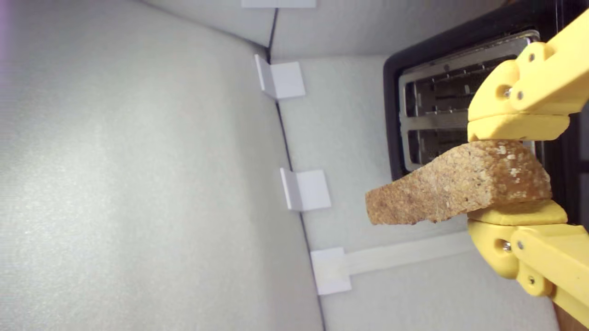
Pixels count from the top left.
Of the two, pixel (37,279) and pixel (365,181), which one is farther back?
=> pixel (365,181)
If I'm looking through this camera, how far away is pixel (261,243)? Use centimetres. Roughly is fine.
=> roughly 48 centimetres
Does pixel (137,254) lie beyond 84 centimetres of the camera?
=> no
